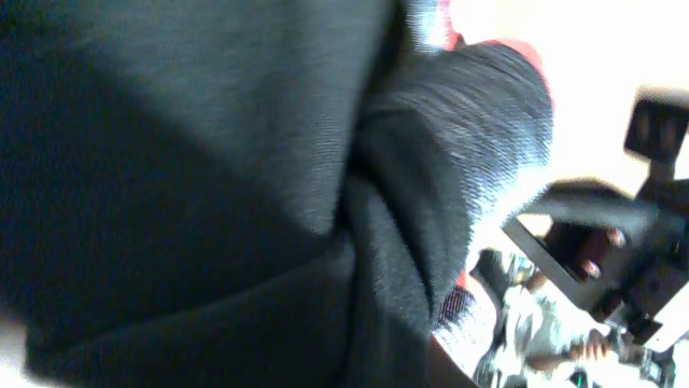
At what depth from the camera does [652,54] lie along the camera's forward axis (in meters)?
0.604

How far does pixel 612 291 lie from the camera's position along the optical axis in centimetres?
19.7

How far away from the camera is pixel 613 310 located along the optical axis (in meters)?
0.196

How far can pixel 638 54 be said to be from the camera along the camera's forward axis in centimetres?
61.2

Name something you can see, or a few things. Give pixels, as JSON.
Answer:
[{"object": "dark garment", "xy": [194, 184]}]

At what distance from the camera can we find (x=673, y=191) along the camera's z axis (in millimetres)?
195

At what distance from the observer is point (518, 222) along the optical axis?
202 millimetres
